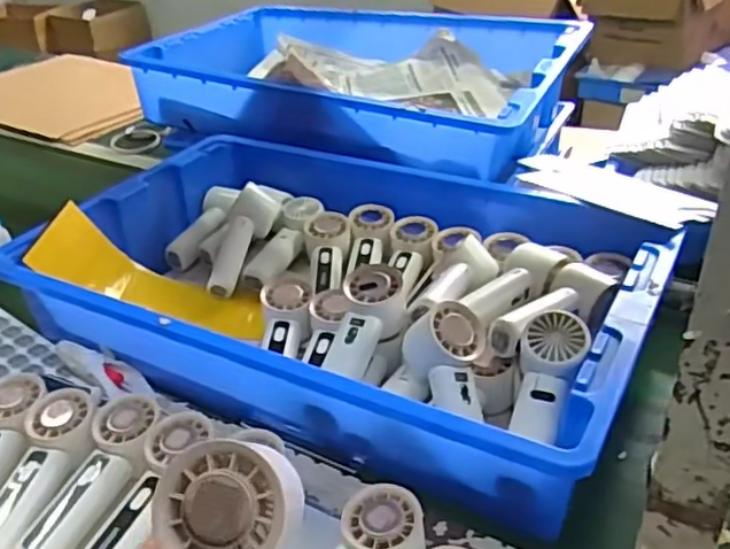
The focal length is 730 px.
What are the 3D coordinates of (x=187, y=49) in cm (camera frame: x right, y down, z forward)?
(-32.1, -40.6, 132.1)

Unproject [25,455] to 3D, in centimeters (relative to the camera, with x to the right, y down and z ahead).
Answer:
(-28.6, 15.2, 60.3)

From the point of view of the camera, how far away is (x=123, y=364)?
746 millimetres

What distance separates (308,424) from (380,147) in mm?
522

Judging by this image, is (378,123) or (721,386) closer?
(721,386)

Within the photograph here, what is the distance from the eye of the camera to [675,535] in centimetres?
41.0

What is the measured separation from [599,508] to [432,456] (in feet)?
0.467

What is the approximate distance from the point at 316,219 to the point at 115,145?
0.646 m

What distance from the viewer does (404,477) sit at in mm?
605

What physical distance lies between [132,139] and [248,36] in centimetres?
32.5

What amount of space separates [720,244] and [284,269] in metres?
0.636

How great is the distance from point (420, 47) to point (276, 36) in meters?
0.332

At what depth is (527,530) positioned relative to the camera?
1.810 ft

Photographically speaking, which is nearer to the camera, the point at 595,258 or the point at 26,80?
the point at 595,258

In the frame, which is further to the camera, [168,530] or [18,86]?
[18,86]

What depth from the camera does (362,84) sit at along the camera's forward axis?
1391 millimetres

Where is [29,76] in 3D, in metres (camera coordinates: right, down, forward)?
(-0.935, -0.551, 2.024)

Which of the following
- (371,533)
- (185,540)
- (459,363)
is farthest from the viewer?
(459,363)

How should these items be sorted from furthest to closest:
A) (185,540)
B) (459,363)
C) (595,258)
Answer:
(595,258) → (459,363) → (185,540)

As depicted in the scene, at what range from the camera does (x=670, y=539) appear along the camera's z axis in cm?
41.2

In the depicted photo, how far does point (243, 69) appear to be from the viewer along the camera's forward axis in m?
1.493

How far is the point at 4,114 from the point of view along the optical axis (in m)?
1.963

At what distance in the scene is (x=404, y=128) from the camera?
1006 mm
